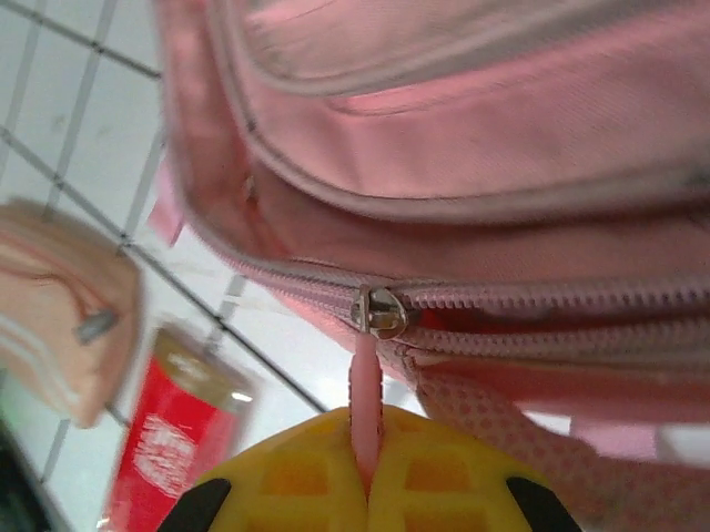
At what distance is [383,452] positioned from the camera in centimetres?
7.0

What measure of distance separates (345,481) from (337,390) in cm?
13.0

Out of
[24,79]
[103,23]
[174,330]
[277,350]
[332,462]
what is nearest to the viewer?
[332,462]

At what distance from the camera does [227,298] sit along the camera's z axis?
0.23m

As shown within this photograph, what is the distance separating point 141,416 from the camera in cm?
25.0

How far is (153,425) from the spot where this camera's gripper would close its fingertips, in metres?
0.20

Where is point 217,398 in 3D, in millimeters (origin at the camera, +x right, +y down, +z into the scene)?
(-68, 64, 218)

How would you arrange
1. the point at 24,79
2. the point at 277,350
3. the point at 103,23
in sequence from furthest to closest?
the point at 24,79
the point at 103,23
the point at 277,350

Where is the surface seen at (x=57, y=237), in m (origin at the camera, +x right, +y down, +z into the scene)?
(-0.199, -0.022, 0.290)

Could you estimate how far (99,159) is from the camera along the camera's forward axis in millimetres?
294

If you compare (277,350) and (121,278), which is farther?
(121,278)

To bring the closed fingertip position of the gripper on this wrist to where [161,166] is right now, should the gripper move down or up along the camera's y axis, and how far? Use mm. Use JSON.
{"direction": "up", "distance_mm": 96}

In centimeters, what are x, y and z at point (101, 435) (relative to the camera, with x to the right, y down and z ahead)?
(-16.5, 10.7, 28.3)

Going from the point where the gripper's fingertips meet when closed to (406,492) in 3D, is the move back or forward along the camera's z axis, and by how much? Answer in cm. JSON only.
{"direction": "back", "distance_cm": 3.3}

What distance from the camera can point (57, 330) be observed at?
0.27m

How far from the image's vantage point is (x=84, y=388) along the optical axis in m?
0.25

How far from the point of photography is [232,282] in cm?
22.6

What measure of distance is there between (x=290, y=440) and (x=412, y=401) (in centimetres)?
10.4

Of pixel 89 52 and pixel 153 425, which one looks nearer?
pixel 153 425

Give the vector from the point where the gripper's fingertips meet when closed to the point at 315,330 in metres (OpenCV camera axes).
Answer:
(-0.020, -0.007, 0.105)

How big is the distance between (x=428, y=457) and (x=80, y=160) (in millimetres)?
331

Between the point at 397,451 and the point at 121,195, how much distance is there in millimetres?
272

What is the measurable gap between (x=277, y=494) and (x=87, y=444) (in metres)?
0.30

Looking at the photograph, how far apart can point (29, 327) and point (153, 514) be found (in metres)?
0.16

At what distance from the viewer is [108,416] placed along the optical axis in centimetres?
27.9

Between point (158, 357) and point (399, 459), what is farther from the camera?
point (158, 357)

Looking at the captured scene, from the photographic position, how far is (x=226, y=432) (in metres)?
0.21
